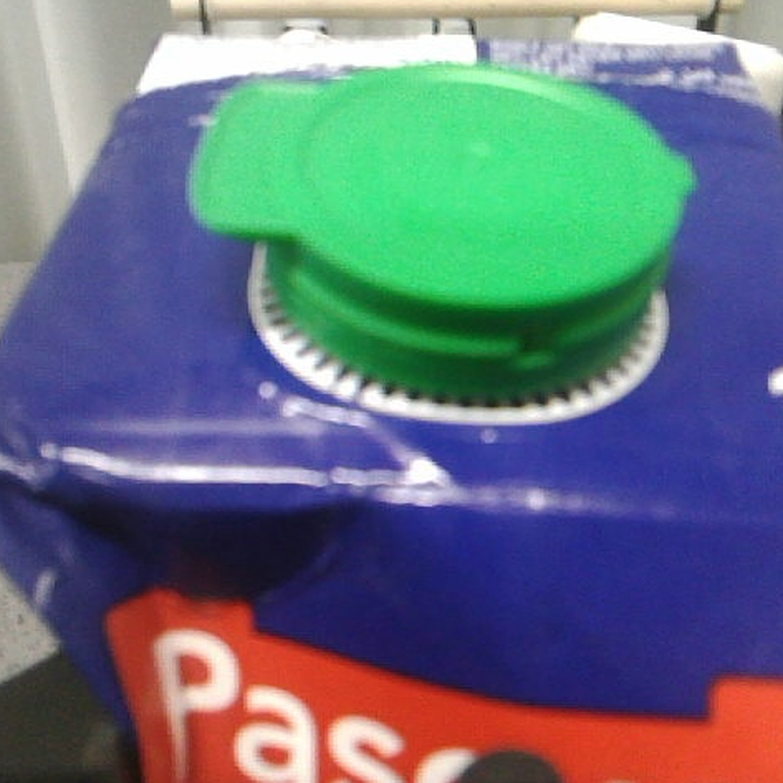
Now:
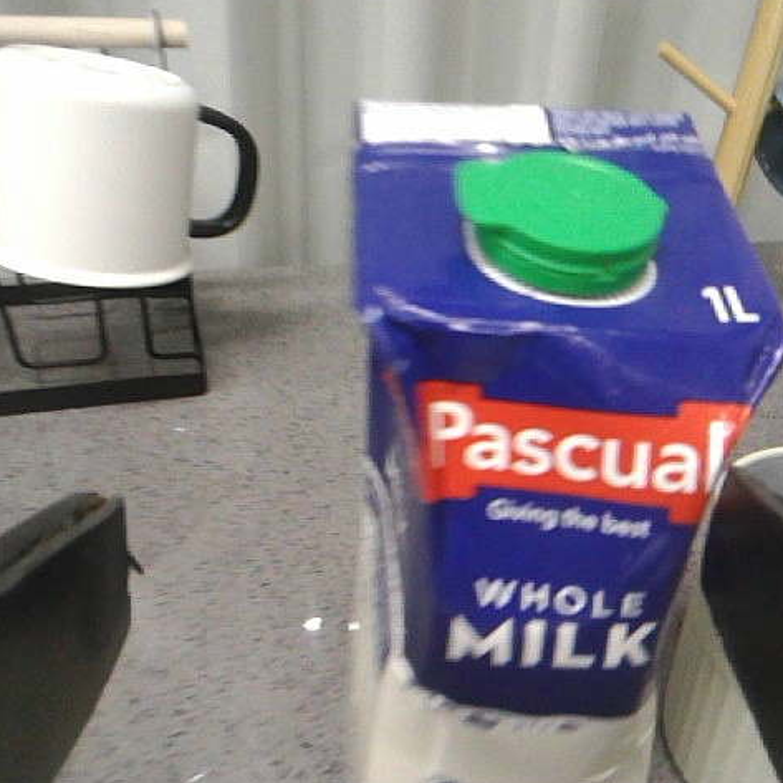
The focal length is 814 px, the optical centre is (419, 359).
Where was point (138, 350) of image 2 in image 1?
hidden
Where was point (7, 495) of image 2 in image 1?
hidden
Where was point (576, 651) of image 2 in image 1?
out of view
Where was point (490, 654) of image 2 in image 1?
out of view
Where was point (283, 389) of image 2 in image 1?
hidden
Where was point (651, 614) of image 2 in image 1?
moved
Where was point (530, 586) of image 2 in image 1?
out of view
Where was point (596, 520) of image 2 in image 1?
out of view
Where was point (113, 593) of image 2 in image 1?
on the gripper
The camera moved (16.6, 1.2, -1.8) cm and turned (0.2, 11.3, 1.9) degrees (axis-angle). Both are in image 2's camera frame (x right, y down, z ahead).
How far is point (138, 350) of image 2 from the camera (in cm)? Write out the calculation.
Same point in image 1: hidden, so can't triangulate
Estimated depth ≈ 44.3 cm
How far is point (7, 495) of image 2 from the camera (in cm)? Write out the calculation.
Same point in image 1: hidden, so can't triangulate
Estimated depth ≈ 34.8 cm
